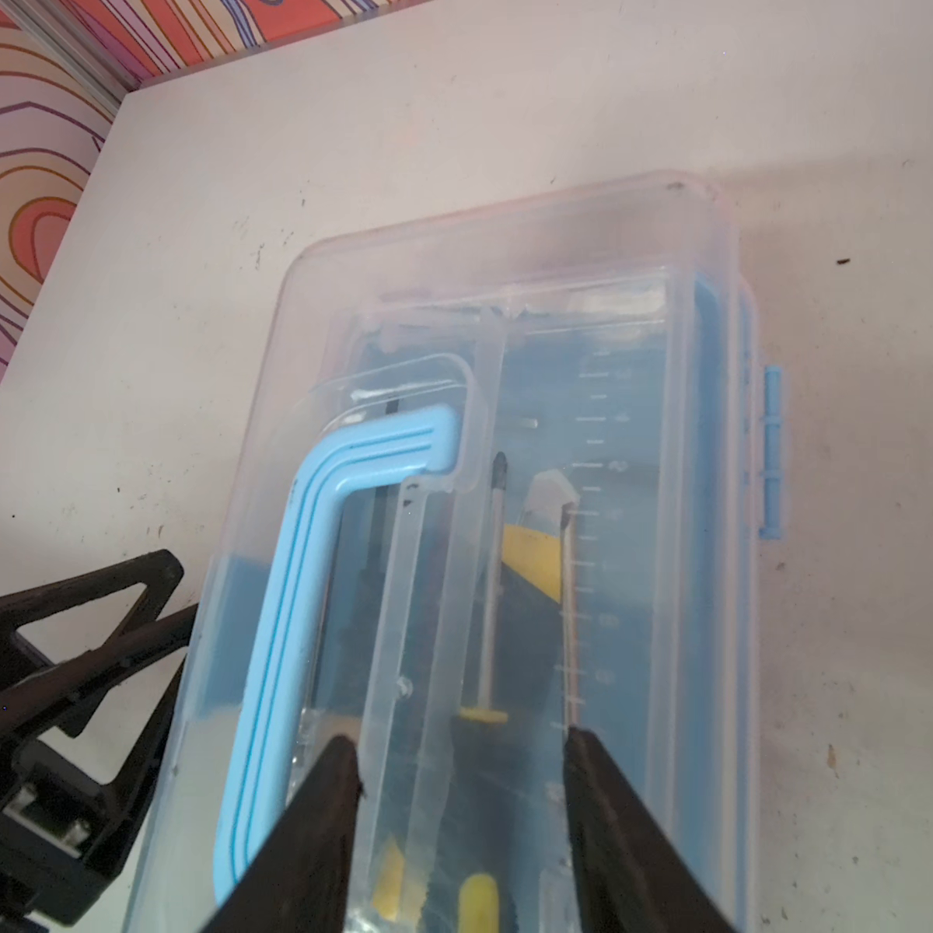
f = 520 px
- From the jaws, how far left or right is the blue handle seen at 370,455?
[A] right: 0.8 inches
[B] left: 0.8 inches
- B
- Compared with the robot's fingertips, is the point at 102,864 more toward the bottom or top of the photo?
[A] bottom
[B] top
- A
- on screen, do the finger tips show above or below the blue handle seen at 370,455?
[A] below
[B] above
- A
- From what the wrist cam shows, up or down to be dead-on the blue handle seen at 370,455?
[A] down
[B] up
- B
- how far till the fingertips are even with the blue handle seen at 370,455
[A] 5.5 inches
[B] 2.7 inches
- B
